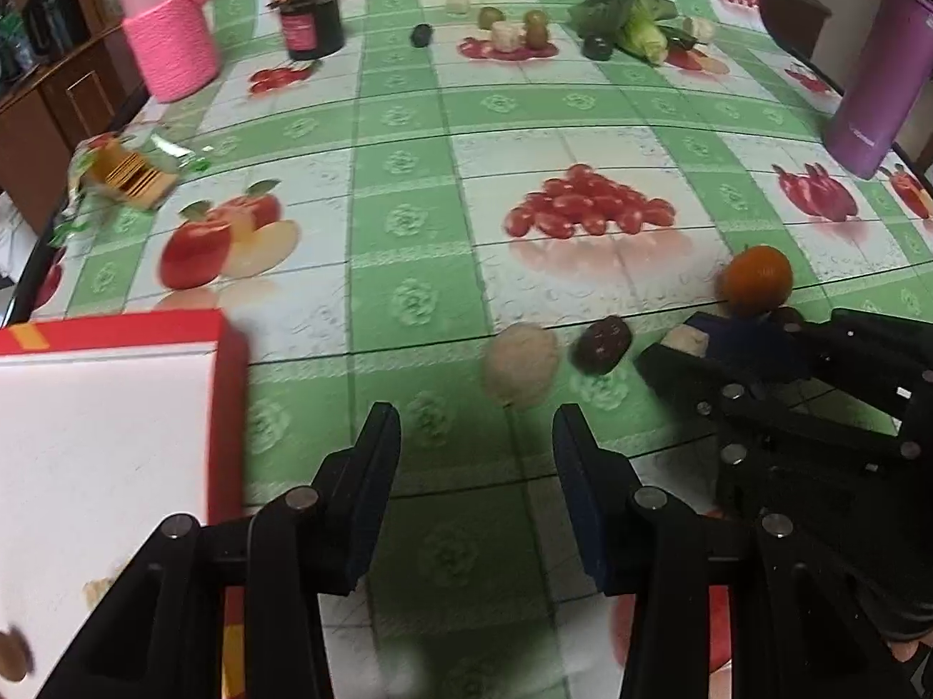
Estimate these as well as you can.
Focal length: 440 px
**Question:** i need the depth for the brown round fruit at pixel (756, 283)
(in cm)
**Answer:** Looks like 16.8 centimetres.

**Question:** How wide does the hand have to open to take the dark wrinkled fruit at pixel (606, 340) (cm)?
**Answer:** That'd be about 1.8 centimetres.

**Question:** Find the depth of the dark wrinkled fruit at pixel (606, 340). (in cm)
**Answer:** 16.1 centimetres, roughly.

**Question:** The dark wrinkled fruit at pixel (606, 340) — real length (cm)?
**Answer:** Somewhere around 2.6 centimetres.

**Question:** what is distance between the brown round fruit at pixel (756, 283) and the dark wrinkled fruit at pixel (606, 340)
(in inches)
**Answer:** I get 3.2 inches.

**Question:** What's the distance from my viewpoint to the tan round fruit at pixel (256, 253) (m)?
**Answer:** 0.202 metres from the camera.

